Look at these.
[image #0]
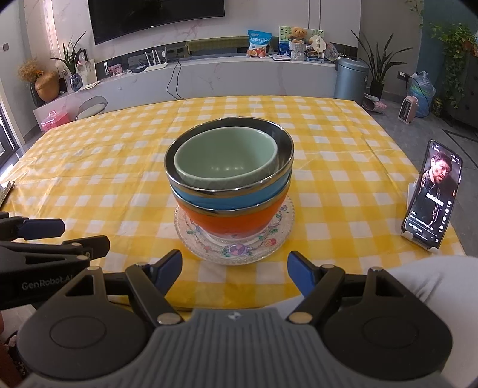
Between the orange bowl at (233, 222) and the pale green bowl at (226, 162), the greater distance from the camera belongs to the pale green bowl.
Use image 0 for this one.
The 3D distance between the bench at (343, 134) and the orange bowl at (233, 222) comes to 38.3 cm.
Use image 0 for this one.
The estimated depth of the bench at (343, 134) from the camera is 44.3 cm.
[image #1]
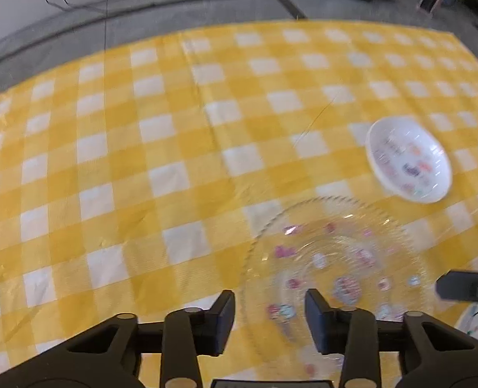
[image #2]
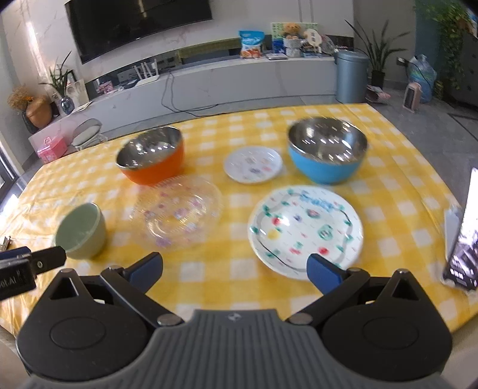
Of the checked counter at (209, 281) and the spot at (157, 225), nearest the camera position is the checked counter at (209, 281).
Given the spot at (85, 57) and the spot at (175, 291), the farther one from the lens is the spot at (85, 57).
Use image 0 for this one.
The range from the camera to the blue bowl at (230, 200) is 17.8 cm.
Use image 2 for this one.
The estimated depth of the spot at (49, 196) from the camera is 44.9 cm.
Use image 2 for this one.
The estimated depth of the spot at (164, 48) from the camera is 146.9 cm.
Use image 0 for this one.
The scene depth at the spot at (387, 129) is 129.4 cm.
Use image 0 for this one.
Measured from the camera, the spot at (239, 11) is 133.3 cm away.
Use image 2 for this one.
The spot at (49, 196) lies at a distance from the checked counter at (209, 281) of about 51.8 cm.
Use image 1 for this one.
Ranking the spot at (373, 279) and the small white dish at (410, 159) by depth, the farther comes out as the small white dish at (410, 159).
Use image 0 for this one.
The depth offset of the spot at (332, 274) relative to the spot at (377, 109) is -136.8 cm.
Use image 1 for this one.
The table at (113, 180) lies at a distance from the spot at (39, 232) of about 7.9 cm.
